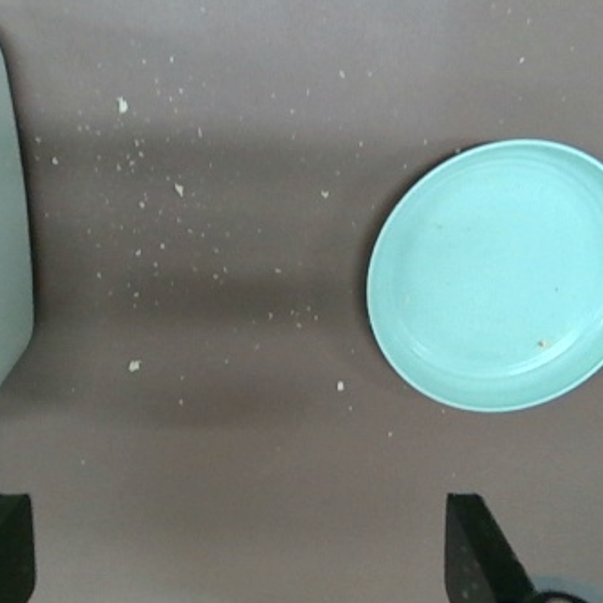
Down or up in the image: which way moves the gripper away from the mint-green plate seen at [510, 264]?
Down
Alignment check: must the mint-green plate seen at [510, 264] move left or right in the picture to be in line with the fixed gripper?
Left
